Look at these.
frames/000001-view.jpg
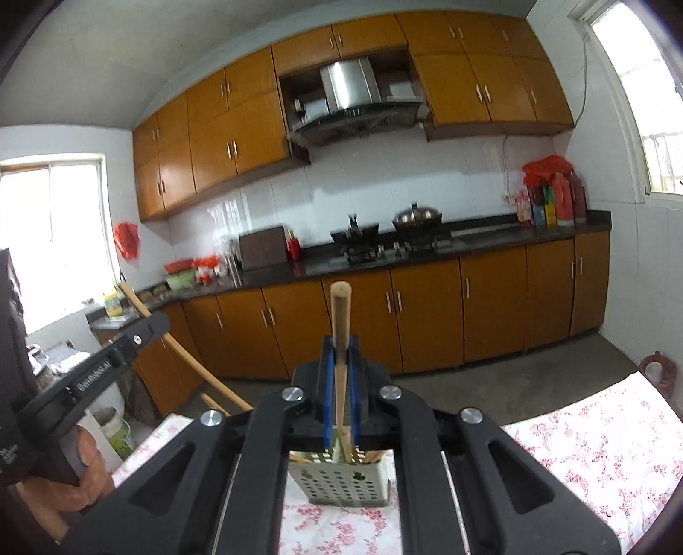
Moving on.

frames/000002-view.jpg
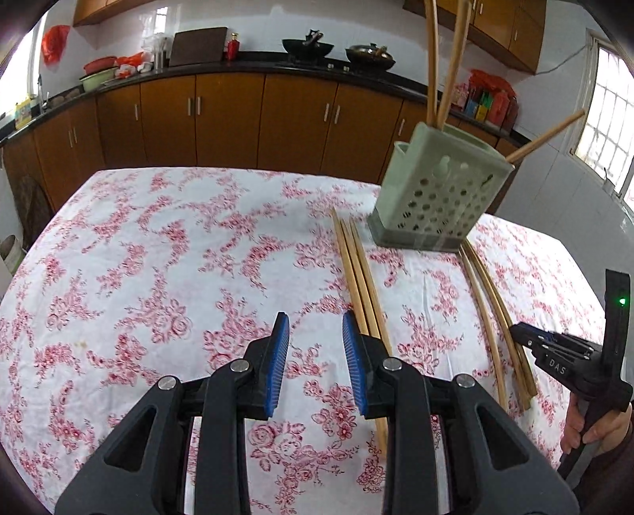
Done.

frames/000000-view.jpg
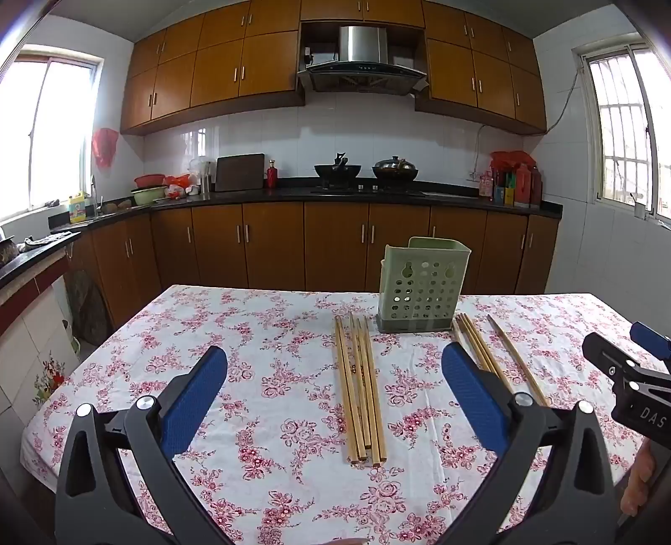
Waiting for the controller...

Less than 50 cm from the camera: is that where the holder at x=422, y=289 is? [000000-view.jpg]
yes
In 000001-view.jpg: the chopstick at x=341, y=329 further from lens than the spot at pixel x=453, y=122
no
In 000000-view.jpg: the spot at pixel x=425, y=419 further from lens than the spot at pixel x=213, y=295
no
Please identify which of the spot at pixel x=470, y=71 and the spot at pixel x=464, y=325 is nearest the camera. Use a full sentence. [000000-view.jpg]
Checking the spot at pixel x=470, y=71 against the spot at pixel x=464, y=325, the one with less depth is the spot at pixel x=464, y=325.
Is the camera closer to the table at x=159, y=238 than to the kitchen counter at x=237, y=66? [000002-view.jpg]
yes
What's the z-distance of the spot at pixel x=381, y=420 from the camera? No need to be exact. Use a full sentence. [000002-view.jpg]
From the lens, the spot at pixel x=381, y=420 is about 13 cm away.
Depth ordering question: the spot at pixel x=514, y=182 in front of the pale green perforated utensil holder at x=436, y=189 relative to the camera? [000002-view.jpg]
no
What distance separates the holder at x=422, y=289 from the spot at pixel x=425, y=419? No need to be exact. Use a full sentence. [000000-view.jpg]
The estimated distance from the spot at pixel x=425, y=419 to the holder at x=422, y=289 is 19 cm.
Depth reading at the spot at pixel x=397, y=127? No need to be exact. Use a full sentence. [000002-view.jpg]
Relative to the camera, the spot at pixel x=397, y=127 sits at a depth of 120 cm.
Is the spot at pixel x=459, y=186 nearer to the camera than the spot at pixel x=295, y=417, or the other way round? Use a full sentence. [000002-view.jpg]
Of the spot at pixel x=295, y=417 and the spot at pixel x=459, y=186, the camera is closer to the spot at pixel x=295, y=417.
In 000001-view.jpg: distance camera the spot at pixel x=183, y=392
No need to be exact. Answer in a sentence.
The distance between the camera and the spot at pixel x=183, y=392 comes out to 153 cm.
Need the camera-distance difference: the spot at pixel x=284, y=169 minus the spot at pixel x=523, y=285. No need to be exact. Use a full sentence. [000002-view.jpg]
The extra depth of the spot at pixel x=284, y=169 over the spot at pixel x=523, y=285 is 110 cm.
